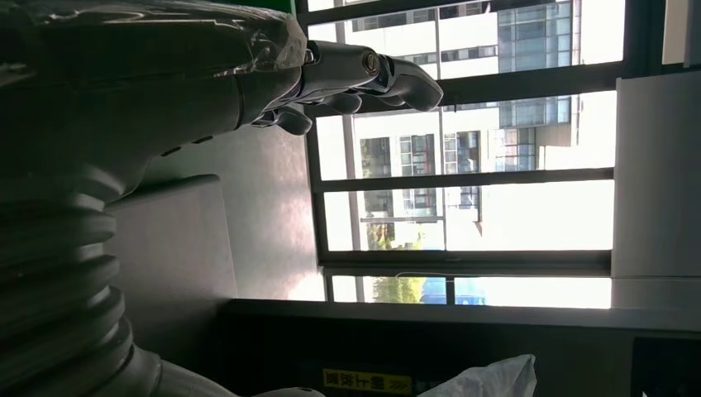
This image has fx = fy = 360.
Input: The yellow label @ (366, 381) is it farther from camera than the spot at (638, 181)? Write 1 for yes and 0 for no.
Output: 0
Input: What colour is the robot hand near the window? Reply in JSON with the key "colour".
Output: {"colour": "grey"}
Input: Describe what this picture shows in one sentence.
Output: A sideways view of a room shows a robot hand and a ribbed tube in front of large windows, with buildings outside, a yellow label and some clear plastic.
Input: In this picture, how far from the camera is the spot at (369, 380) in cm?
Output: 31.7 centimeters.
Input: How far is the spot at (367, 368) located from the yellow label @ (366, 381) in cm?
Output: 1.3 centimeters.
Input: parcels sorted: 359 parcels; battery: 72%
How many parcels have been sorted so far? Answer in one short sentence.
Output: 359 parcels have been sorted so far.
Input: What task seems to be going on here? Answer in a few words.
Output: Unclear; no object being handled
